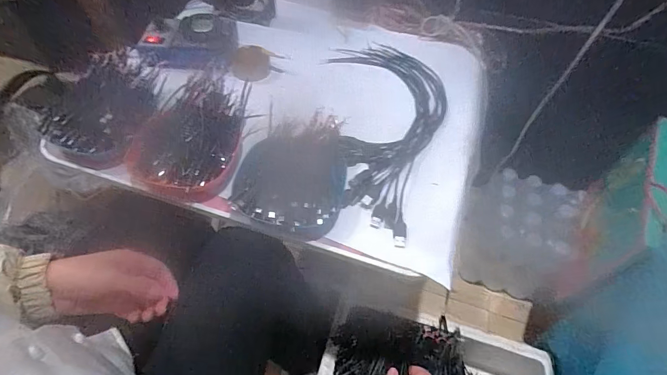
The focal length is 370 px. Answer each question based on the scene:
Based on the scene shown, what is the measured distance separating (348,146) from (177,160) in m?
0.23

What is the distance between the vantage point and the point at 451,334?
2.406 ft

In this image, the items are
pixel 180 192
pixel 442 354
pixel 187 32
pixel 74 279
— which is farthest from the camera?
pixel 442 354

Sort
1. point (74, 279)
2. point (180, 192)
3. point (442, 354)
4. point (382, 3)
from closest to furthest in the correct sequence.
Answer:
point (74, 279) < point (180, 192) < point (442, 354) < point (382, 3)

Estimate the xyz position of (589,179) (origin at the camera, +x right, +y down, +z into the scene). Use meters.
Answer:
(0.606, -0.020, 0.869)

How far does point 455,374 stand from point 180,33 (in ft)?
2.66

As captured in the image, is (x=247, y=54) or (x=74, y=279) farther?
(x=247, y=54)

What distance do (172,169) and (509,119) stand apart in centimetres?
71.0

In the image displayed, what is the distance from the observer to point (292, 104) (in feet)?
2.04

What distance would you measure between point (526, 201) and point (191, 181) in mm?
781

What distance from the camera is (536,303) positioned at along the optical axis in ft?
3.11

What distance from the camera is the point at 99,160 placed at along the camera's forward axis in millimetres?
483

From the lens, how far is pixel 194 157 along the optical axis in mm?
466

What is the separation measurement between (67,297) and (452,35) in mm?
756

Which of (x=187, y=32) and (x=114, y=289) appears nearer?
(x=114, y=289)

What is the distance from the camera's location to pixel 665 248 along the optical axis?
488 millimetres

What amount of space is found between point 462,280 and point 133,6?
113.6 cm

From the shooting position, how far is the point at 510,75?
77.7cm

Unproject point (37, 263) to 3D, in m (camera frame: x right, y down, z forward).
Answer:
(-0.308, 0.079, 0.382)

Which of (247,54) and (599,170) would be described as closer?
(247,54)

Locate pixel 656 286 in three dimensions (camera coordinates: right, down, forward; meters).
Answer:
(0.424, 0.131, 0.482)

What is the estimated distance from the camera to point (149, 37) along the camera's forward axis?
1.972ft

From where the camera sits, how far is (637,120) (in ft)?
2.61
